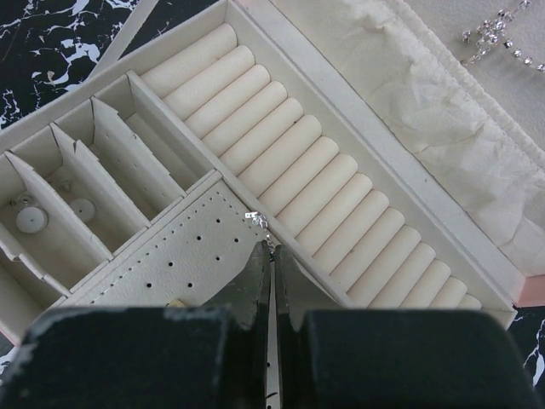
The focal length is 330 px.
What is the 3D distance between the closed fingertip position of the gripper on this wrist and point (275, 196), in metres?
0.034

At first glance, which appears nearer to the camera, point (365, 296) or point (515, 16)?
point (515, 16)

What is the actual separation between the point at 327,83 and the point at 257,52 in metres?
0.042

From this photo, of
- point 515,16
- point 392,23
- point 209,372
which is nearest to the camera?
point 209,372

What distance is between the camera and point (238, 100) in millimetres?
177

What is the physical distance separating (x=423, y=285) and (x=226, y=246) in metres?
0.112

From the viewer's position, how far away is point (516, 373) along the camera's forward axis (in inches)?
1.19

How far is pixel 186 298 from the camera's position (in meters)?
0.141

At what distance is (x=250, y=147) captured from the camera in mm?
174

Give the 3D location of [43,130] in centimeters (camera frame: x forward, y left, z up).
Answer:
(13.8, 9.8, 3.2)

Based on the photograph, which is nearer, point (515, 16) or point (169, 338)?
point (169, 338)

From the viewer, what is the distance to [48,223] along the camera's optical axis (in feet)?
0.529

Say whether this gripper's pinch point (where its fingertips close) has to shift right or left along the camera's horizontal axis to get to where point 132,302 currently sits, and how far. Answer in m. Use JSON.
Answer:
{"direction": "left", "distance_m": 0.056}

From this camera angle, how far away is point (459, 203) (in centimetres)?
18.3

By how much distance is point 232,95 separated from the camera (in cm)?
17.6

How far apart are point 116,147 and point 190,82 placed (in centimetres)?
5.0

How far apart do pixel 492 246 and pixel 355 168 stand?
0.289 ft

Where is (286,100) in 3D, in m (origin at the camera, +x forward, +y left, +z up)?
(0.184, -0.006, 0.059)

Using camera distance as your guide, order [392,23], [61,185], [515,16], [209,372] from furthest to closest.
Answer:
[61,185]
[392,23]
[515,16]
[209,372]

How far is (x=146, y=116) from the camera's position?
0.175 m

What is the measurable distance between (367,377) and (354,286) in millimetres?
149

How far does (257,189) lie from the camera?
0.169m

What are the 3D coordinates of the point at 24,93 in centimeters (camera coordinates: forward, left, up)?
(21.2, 16.2, 7.4)

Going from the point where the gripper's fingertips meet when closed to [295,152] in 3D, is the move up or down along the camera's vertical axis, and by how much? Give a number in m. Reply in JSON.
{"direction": "up", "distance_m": 0.049}

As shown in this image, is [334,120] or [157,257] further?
[334,120]

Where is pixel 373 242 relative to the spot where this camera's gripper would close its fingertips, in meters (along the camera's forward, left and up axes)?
(0.032, -0.055, 0.001)

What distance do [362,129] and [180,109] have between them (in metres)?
0.095
